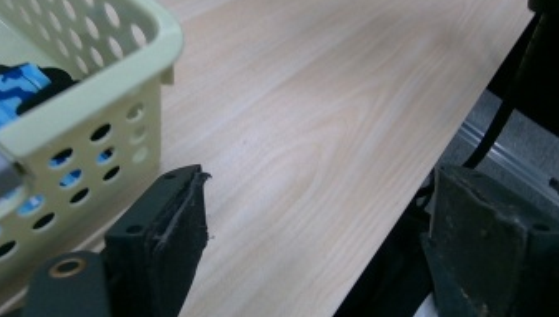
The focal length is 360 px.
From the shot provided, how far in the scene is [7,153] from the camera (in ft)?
0.290

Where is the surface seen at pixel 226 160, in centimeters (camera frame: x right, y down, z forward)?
(-2.9, 0.1, 19.7)

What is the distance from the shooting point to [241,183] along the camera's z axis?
191mm

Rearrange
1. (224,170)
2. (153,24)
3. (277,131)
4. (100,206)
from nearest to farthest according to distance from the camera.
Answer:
1. (153,24)
2. (100,206)
3. (224,170)
4. (277,131)

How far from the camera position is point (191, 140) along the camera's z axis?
0.653 ft

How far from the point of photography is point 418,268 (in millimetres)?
275

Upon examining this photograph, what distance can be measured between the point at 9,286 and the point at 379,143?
19.9 centimetres

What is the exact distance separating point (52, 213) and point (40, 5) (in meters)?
0.101

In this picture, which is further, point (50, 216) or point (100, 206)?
point (100, 206)

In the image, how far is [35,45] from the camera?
0.675 feet

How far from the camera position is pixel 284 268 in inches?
6.76

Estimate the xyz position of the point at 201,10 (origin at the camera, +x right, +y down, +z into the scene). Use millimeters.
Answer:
(-56, -106, 261)

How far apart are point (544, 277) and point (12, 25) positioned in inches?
10.51

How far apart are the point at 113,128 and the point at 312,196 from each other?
0.349 ft

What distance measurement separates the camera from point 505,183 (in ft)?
3.484

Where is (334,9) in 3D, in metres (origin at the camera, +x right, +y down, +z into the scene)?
(0.046, -0.125, 0.301)

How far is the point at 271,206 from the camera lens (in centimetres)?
18.8

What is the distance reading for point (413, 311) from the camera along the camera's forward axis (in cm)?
25.9

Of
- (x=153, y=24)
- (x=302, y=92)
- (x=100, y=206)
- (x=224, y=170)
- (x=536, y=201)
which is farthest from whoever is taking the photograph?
(x=536, y=201)

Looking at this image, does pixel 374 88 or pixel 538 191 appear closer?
pixel 374 88

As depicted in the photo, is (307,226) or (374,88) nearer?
(307,226)

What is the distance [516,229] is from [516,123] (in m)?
1.410

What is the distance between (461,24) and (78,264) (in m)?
0.371
